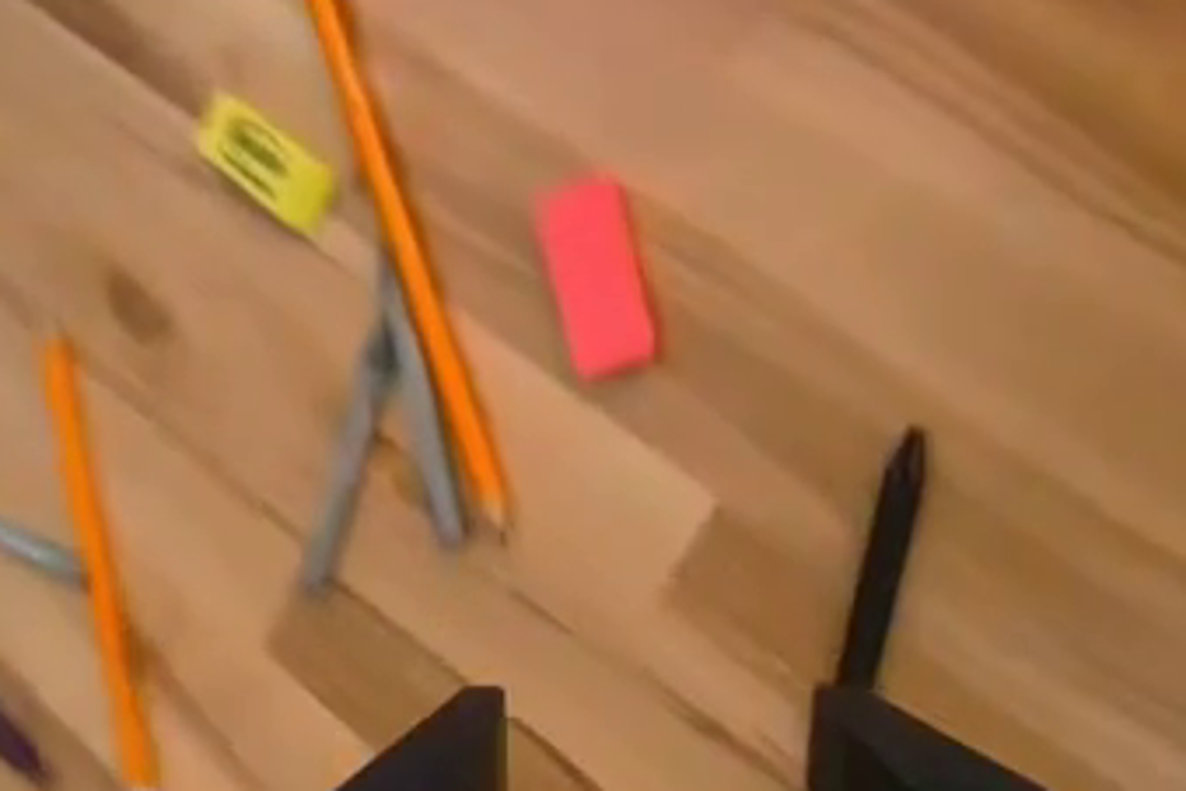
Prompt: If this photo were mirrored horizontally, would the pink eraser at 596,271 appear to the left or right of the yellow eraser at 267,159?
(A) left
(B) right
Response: A

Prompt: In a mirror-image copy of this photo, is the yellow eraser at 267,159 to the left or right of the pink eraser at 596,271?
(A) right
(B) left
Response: A

